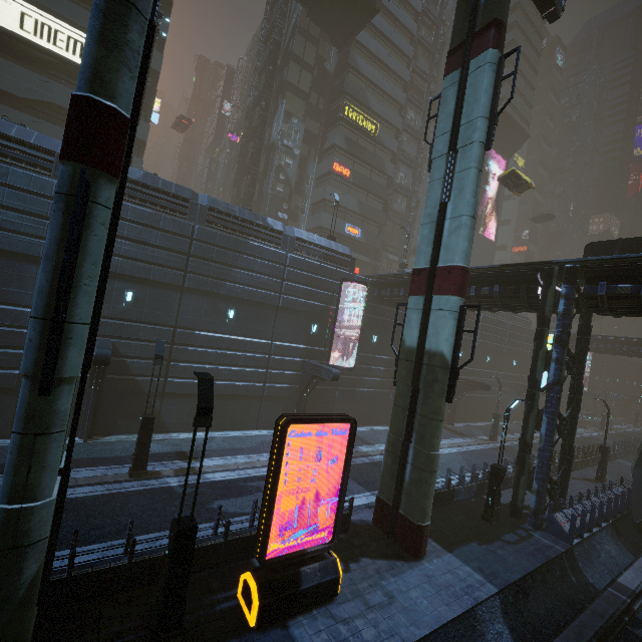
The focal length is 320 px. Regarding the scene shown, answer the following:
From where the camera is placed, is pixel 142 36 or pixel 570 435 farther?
pixel 570 435

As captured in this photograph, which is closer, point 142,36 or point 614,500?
point 142,36

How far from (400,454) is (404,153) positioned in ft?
134

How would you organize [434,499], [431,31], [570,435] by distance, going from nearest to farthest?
[434,499], [570,435], [431,31]

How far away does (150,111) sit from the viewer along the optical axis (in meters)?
27.4

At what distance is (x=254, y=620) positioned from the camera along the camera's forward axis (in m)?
7.41

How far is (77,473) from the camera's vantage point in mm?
12656

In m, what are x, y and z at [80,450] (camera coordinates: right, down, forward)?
(-10.87, 5.88, 14.52)

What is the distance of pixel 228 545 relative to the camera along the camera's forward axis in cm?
930

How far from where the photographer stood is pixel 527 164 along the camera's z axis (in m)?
75.4

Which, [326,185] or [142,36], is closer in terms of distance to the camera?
[142,36]

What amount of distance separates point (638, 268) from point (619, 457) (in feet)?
91.1

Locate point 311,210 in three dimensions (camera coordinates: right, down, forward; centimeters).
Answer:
(-109, -1268, 3672)

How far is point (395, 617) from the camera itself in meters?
8.50

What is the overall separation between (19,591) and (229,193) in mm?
44331

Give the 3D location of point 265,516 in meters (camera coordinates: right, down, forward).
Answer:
(-1.35, 4.74, 7.80)

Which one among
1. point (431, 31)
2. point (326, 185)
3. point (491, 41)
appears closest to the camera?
point (491, 41)

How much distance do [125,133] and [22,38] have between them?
28221 mm

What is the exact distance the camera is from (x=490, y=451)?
83.0 feet

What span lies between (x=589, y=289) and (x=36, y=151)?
25549 millimetres

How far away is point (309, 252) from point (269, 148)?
1685 cm

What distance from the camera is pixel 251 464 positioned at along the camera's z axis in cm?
1595

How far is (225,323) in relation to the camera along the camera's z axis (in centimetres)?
1966
